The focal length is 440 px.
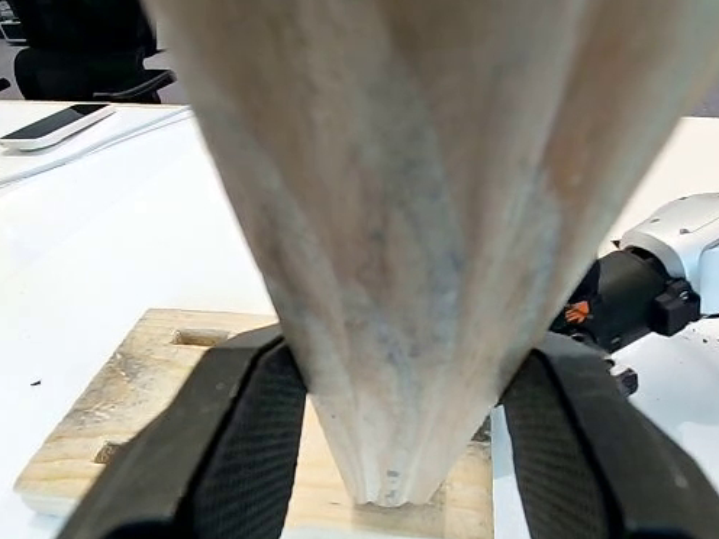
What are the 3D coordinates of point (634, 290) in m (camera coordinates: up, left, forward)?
(-0.011, -0.142, 0.215)

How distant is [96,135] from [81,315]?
15.77 inches

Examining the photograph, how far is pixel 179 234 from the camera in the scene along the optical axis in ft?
1.443

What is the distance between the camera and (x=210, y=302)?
1.172ft

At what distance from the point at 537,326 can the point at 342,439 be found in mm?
60

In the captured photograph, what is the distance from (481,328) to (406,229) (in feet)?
0.073

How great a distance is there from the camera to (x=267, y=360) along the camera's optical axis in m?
0.073

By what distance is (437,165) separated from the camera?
4.7 cm

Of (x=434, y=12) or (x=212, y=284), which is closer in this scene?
(x=434, y=12)

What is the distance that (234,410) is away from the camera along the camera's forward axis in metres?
0.062

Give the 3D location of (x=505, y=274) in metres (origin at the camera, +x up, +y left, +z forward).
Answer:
(-0.001, -0.020, 0.058)

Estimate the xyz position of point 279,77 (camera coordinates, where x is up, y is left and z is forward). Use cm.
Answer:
(1.8, 0.7, 4.3)

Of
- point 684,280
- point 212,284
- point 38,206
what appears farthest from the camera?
point 38,206

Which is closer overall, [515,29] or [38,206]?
[515,29]

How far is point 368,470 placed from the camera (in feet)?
0.385

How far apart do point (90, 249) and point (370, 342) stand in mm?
443

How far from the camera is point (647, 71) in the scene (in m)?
0.040

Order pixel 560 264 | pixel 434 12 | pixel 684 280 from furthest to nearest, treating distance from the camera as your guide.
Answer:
pixel 684 280 → pixel 560 264 → pixel 434 12

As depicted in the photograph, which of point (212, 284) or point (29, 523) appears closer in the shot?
point (29, 523)

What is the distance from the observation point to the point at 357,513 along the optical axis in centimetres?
18.9

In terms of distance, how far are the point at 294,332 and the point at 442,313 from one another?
0.025 metres

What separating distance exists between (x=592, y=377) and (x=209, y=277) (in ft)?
1.172

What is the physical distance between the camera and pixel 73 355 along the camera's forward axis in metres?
0.326
